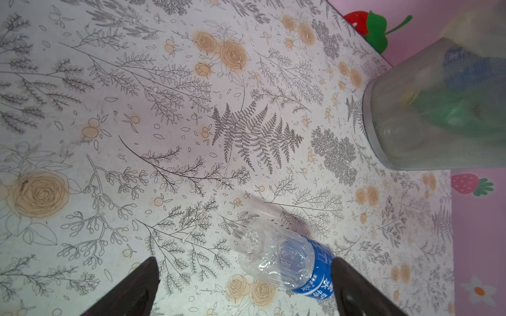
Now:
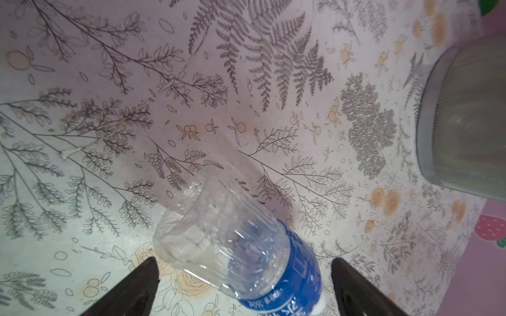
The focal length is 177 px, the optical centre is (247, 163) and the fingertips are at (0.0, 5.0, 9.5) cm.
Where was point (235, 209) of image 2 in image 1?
[280, 237]
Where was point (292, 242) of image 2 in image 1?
[313, 245]
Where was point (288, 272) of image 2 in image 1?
[317, 262]
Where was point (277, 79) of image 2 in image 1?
[272, 153]
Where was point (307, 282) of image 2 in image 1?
[329, 265]
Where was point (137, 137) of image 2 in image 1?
[213, 217]
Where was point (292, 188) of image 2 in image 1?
[302, 212]
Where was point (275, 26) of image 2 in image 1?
[263, 127]
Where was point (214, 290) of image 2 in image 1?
[277, 295]
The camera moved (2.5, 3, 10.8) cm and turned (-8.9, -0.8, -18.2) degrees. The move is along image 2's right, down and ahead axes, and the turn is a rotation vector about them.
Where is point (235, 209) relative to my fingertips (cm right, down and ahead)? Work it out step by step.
Same point in image 1: (280, 237)
Lens distortion: small, but non-square pixels can throw off triangulation
Depth by eye ≈ 16.2 cm
Right of the camera ≈ -1.1 cm
Down from the camera ≈ 3.9 cm
Offset = (right, down, depth) - fingertips = (-1.1, 3.9, 16.2) - (0.0, 5.0, 9.5) = (-1.1, -1.1, 6.7) cm
If I closed now, would that point be between the fingertips? no
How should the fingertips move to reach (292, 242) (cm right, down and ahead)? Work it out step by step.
Same point in image 1: (313, 245)
Lens distortion: small, but non-square pixels can throw off triangulation
Depth by eye ≈ 13.1 cm
Right of the camera ≈ 3.3 cm
Down from the camera ≈ 5.5 cm
Offset = (right, down, depth) - fingertips = (3.3, 5.5, 13.1) - (0.0, 5.0, 9.5) = (3.3, 0.5, 3.6) cm
If I closed now, would that point be between the fingertips? no
